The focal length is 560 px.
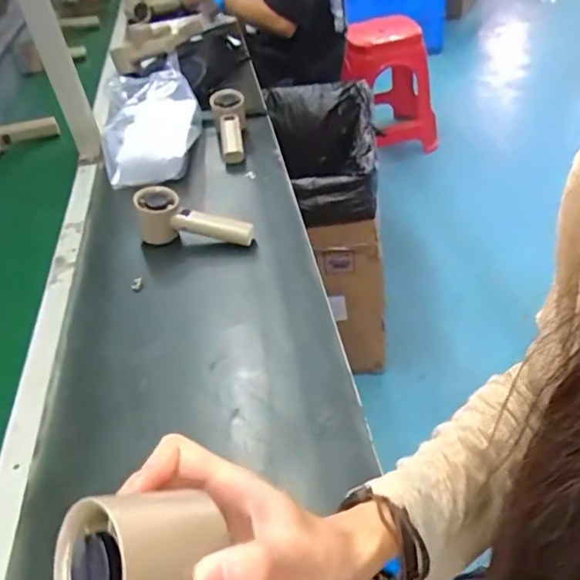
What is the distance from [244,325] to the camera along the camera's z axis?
0.628m

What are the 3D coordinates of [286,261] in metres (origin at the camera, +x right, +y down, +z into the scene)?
(-0.004, -0.035, 0.692)

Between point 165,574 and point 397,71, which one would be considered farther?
point 397,71

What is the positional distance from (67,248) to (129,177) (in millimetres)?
156

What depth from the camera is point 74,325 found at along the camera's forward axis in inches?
25.51

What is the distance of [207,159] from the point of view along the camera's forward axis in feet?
2.969

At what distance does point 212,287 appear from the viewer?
686 millimetres

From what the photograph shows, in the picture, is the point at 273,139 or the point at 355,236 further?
the point at 355,236

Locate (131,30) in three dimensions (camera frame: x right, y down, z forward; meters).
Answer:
(-0.371, -0.608, 1.321)

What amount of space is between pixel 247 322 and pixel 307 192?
0.534 metres

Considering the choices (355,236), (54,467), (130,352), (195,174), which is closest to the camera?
(54,467)

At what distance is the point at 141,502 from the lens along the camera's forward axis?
245 mm

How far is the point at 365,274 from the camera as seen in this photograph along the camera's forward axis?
1.273 m

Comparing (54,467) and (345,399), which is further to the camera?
(345,399)

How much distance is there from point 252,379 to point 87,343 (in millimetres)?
195

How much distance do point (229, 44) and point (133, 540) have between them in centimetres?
121.3

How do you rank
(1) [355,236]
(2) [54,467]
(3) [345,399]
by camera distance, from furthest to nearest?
(1) [355,236], (3) [345,399], (2) [54,467]

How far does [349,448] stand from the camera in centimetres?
50.2

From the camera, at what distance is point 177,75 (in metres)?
0.965

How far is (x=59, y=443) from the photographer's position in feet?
1.677

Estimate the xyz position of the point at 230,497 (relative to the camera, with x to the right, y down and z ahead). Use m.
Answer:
(-0.030, 0.103, 0.280)

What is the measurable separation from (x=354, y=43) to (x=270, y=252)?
152.9 cm

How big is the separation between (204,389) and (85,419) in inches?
4.49
